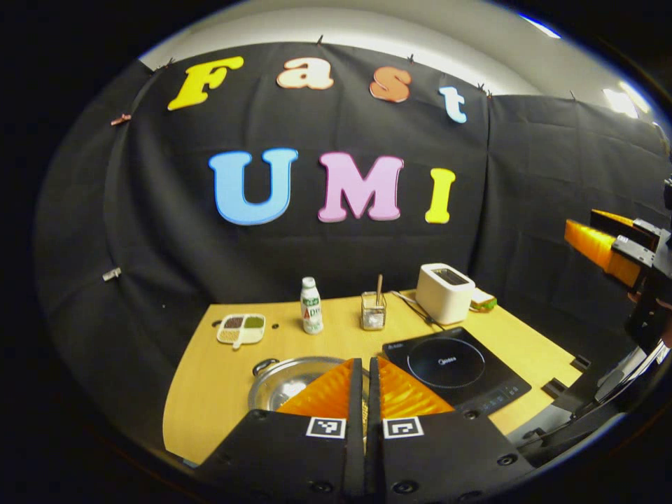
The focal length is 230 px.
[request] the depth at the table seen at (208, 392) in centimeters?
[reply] 39.0
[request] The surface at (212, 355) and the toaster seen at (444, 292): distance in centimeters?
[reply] 76.0
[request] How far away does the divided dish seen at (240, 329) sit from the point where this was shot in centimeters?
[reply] 66.1
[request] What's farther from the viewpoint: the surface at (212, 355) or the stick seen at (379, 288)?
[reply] stick seen at (379, 288)
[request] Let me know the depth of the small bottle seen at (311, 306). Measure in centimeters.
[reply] 64.8
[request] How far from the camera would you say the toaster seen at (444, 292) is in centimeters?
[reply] 64.0
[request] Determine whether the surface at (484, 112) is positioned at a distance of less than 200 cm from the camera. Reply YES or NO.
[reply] YES
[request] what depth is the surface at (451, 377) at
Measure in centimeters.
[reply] 37.4
